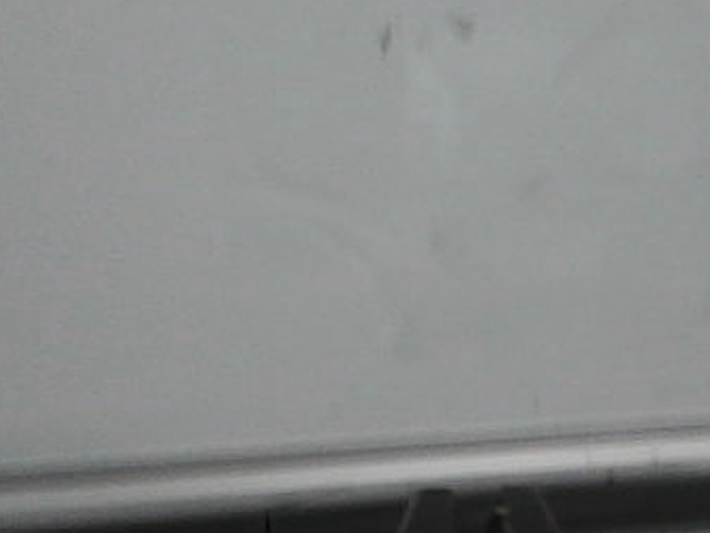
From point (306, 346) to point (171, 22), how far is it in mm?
86

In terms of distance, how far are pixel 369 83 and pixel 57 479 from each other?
13.1 cm

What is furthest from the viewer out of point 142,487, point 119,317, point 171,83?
point 142,487

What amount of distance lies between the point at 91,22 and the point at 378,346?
0.102 metres

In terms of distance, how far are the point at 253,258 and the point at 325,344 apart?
30 millimetres

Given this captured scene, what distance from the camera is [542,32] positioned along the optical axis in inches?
9.20

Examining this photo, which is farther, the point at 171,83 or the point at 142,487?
the point at 142,487

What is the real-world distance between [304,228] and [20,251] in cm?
6.4

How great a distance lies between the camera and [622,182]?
251 millimetres

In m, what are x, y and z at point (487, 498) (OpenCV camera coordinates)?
(0.036, 0.064, 0.282)

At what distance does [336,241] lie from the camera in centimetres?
25.3

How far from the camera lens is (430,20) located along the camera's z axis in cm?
23.1

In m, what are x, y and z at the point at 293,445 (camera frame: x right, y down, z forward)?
(-0.016, 0.047, 0.279)

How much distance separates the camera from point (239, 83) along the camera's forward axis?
0.770 feet

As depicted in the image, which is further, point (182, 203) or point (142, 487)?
point (142, 487)

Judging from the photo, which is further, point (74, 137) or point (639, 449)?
point (639, 449)

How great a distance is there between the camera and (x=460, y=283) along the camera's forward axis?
26.0 centimetres

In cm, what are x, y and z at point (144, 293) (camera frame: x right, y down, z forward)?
(-5.0, 0.7, 25.6)

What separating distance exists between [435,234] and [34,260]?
0.093m

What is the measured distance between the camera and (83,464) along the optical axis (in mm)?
277

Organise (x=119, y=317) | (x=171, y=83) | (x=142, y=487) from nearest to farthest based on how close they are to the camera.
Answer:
(x=171, y=83) → (x=119, y=317) → (x=142, y=487)

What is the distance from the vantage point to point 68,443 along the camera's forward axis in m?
0.274

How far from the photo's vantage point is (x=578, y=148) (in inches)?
9.70
